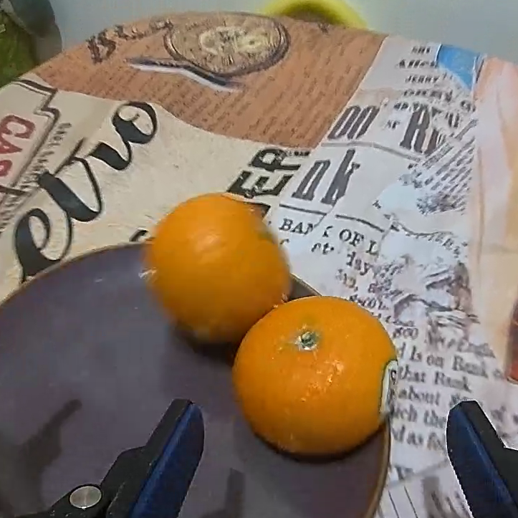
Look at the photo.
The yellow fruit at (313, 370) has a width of 59 mm.
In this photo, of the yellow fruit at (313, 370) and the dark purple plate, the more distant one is the dark purple plate.
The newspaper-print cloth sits 278 mm from the camera.
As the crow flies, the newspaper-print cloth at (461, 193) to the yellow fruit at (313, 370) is 185 mm.
